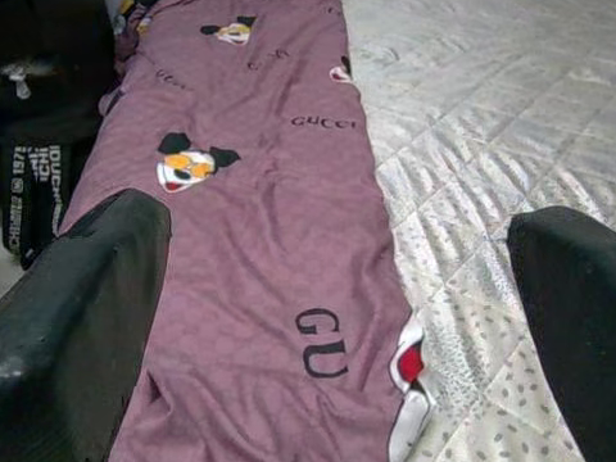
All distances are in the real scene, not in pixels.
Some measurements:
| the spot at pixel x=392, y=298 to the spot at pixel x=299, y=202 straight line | 189 mm |
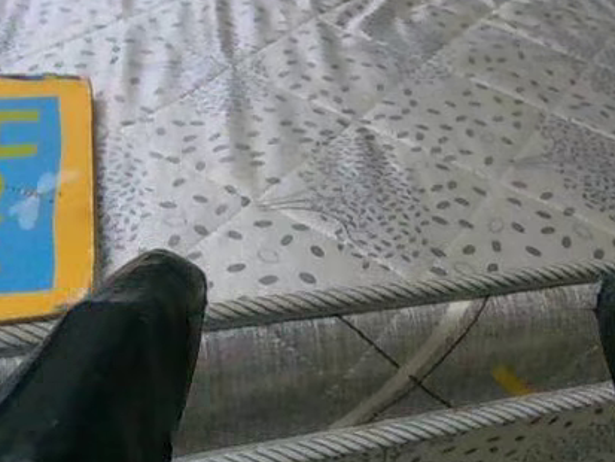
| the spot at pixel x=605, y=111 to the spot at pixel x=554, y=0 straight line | 192 mm |
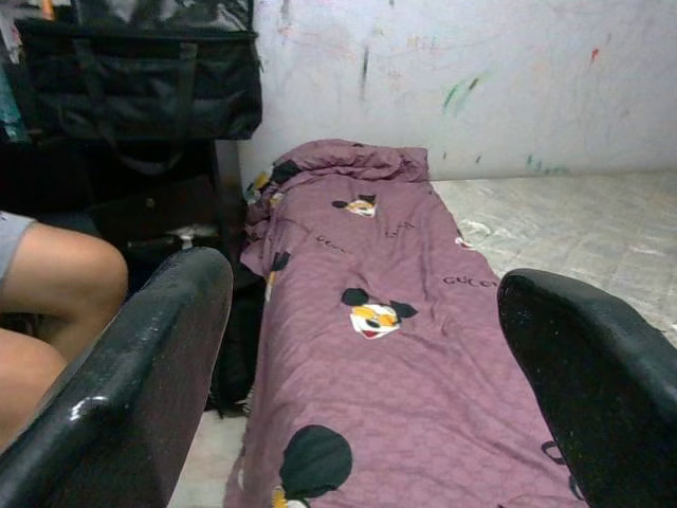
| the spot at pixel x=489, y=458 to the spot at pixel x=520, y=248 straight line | 615 mm |
